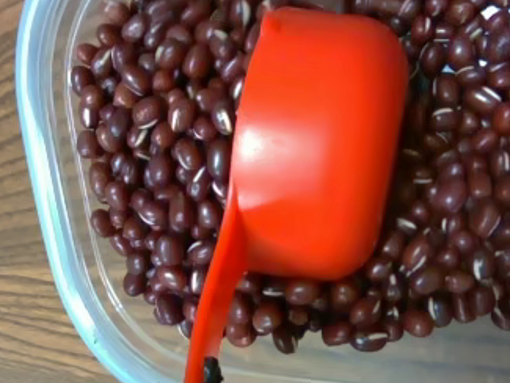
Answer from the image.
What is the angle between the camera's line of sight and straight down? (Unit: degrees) ~28°
